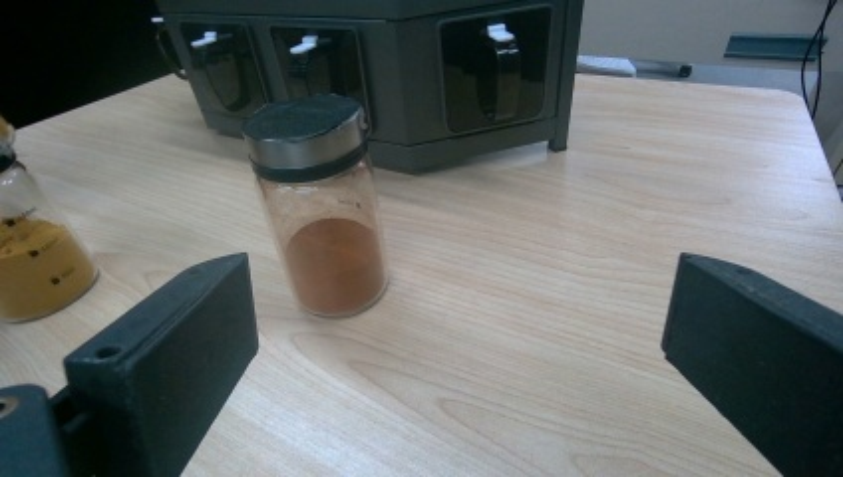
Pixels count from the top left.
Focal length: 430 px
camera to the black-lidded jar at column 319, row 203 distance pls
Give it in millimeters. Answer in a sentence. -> The distance from the camera to the black-lidded jar at column 319, row 203 is 198 millimeters.
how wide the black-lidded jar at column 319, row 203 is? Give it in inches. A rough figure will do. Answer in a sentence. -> To fit around the black-lidded jar at column 319, row 203, the fingers should spread 2 inches.
